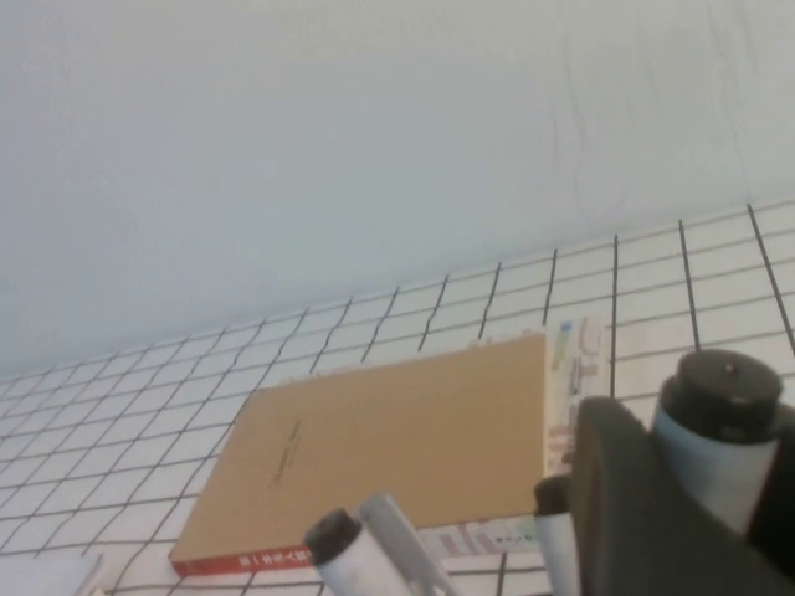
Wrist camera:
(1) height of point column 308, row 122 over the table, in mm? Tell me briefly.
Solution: Point column 308, row 122 is 167mm above the table.
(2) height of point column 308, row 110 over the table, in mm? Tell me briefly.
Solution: Relative to the table, the height of point column 308, row 110 is 176mm.
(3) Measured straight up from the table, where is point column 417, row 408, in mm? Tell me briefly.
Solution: Point column 417, row 408 is 23mm above the table.
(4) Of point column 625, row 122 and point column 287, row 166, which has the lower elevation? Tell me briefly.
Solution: Of point column 625, row 122 and point column 287, row 166, point column 625, row 122 is lower.
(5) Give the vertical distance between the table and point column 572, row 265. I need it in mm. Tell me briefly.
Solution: Relative to the table, the height of point column 572, row 265 is 0mm.
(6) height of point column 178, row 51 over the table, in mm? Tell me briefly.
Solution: Relative to the table, the height of point column 178, row 51 is 256mm.
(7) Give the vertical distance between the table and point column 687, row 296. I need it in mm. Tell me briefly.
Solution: Measured up from the table, point column 687, row 296 is at 0mm.
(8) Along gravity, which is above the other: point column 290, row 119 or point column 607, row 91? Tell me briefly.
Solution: The one that's higher is point column 290, row 119.
